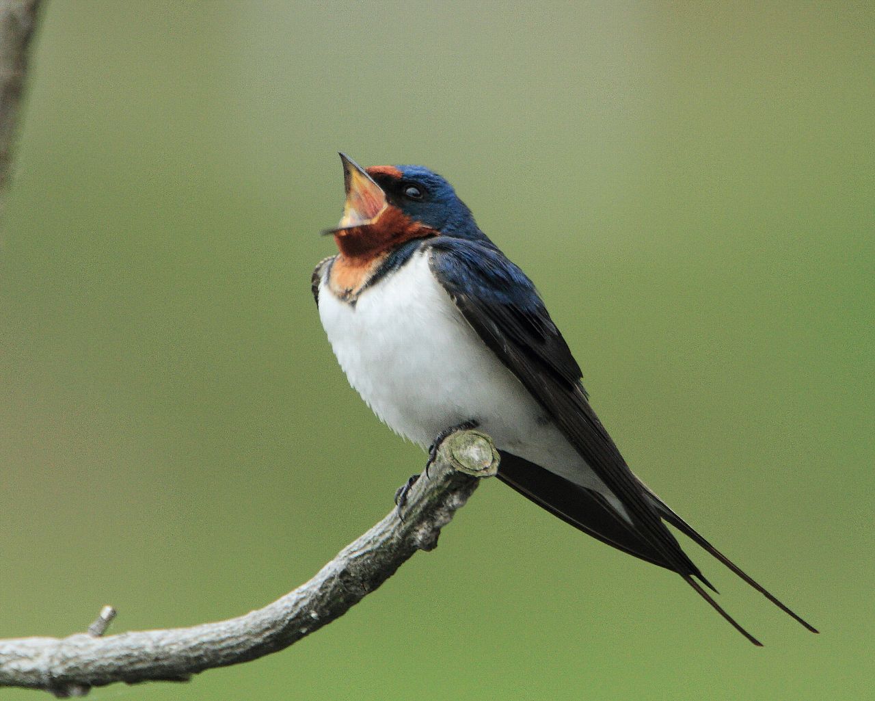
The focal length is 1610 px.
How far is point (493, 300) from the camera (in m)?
0.41
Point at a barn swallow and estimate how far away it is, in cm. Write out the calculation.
Pixel: (480, 363)
Edges: (340, 156), (753, 643)
Size in pixels = √((753 - 340)² + (643 - 156)²) = 639 px
True size ≈ 16.6 cm
Distance = focal length · true size / size in pixels = 1610 · 16.6 / 639 = 41.8 cm
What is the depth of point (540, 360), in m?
0.42
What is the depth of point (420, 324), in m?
0.41
